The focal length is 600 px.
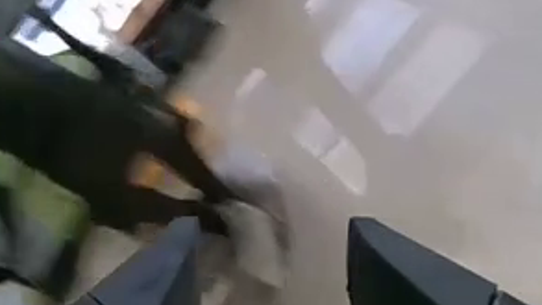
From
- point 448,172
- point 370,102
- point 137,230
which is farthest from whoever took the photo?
point 370,102

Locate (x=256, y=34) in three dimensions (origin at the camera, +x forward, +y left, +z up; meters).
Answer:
(0.590, 0.015, 0.117)

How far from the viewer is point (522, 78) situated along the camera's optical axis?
377 mm

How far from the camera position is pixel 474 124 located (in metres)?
0.39

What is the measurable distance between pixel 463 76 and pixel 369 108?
0.234 ft

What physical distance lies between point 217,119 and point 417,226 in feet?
0.82

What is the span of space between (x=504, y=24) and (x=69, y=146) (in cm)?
29.1

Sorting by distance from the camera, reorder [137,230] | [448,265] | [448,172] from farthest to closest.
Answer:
1. [448,172]
2. [137,230]
3. [448,265]

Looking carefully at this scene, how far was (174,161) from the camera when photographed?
31.4 centimetres

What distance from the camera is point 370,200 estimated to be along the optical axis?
1.340ft

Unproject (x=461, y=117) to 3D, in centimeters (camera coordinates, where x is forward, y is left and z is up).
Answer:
(39.3, -12.1, 2.3)

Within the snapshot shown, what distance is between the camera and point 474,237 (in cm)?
35.0

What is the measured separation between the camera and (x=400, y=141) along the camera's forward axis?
1.363ft

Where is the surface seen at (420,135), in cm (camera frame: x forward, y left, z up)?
(40.6, -9.8, 1.1)

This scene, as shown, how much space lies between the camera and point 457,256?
0.35m

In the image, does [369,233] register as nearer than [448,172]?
Yes

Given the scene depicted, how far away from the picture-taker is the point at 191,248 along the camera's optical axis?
9.2cm

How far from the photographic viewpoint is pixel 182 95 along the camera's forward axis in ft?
2.06

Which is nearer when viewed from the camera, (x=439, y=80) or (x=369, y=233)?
(x=369, y=233)

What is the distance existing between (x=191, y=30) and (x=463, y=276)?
0.60 m

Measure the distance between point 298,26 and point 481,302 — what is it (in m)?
0.50

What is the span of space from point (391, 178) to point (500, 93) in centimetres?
8.6
